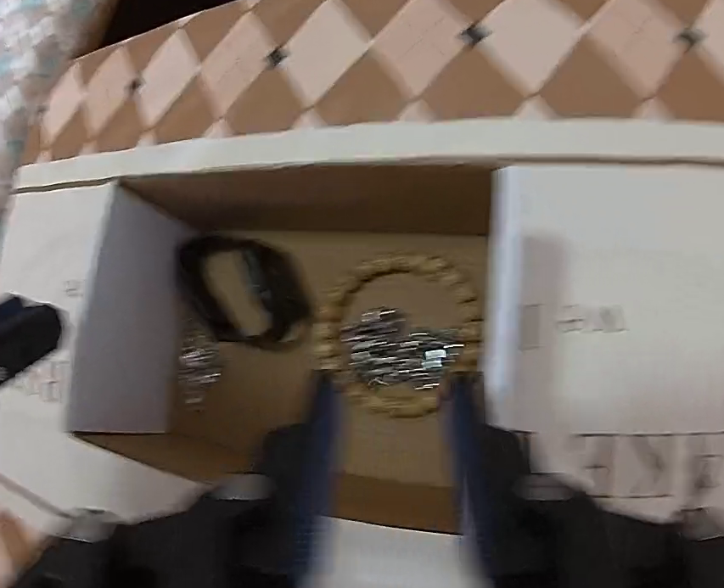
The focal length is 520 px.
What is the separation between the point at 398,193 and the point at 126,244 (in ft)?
0.430

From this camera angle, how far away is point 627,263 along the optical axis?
208 millimetres

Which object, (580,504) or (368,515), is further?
(368,515)

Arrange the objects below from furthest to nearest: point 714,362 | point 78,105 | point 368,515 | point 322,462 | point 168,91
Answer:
point 78,105
point 168,91
point 714,362
point 368,515
point 322,462

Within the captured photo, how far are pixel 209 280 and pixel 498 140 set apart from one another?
165mm

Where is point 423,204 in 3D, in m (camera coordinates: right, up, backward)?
(0.024, 0.036, -0.207)

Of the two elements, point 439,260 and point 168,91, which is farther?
point 168,91

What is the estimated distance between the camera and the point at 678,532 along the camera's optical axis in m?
0.067

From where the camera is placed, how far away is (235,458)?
0.233 metres

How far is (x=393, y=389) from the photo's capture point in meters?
0.227

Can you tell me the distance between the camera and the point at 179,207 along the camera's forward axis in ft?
0.795

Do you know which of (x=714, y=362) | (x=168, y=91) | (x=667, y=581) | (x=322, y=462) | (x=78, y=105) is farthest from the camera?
(x=78, y=105)

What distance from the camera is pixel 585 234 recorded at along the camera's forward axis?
0.711 feet

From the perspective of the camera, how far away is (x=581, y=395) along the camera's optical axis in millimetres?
205

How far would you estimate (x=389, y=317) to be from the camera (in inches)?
9.25

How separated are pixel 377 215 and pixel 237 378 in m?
0.109

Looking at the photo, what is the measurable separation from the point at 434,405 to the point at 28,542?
12.22 inches

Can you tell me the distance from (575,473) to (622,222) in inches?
4.40

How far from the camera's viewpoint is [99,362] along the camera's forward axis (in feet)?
0.714

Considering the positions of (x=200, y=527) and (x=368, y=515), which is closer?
(x=200, y=527)

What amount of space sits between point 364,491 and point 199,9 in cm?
110.4

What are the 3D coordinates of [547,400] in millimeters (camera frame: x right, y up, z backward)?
(78, -46, -209)

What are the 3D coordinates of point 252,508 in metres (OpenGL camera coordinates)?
(-0.019, -0.036, -0.082)
